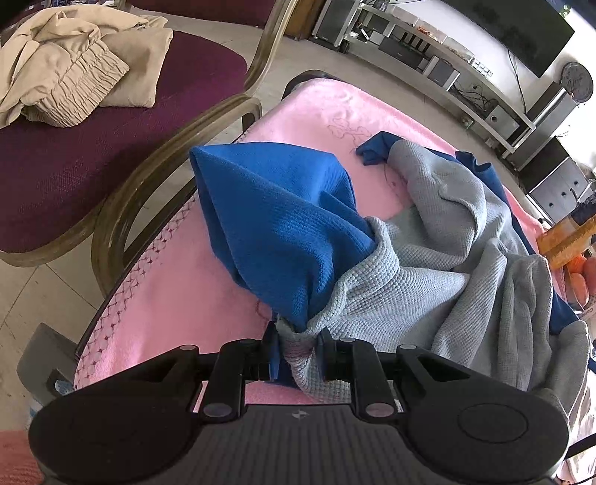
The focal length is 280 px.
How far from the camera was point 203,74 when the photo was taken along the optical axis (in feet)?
0.794

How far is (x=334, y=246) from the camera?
0.148 m

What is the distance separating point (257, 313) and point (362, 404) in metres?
0.147

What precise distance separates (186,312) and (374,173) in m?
0.272

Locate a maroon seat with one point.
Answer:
(93, 160)

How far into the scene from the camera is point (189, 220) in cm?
21.8

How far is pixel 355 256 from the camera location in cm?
15.1

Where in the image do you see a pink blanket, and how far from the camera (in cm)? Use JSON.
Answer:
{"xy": [179, 306], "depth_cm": 18.4}

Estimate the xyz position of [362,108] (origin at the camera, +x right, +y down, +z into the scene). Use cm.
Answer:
(9.9, -25.0, 39.1)

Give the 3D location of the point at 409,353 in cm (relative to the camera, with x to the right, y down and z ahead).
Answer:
(3.8, 3.1, 8.8)

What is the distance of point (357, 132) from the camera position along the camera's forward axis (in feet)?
1.189

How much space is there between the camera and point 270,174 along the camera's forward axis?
6.94 inches

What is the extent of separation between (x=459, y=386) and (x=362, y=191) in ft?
0.889

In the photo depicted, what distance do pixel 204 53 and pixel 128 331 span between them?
0.323 metres

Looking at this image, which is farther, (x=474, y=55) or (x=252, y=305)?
(x=474, y=55)

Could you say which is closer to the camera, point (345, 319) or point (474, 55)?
point (345, 319)

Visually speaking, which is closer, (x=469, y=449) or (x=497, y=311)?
(x=469, y=449)

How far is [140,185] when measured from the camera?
0.658 feet

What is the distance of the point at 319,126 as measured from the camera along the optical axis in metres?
0.340
